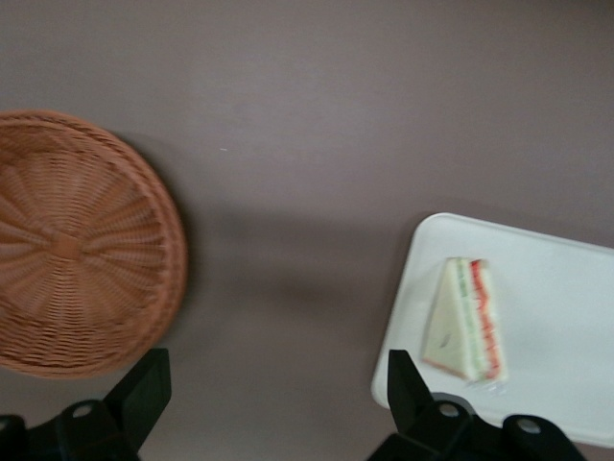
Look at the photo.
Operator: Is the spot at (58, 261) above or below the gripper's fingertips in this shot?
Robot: The spot at (58, 261) appears above the gripper's fingertips in the shot.
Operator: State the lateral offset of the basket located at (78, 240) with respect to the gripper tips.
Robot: Best guess: 25.7 cm to the left.
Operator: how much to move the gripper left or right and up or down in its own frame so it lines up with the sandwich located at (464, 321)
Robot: You'd move 18.2 cm to the right and 7.9 cm down.
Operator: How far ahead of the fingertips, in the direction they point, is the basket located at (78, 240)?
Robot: Looks like 27.4 cm.
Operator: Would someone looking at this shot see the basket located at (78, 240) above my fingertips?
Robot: Yes.
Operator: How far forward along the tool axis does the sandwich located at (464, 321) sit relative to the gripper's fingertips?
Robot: Roughly 22.7 cm ahead of the tips.
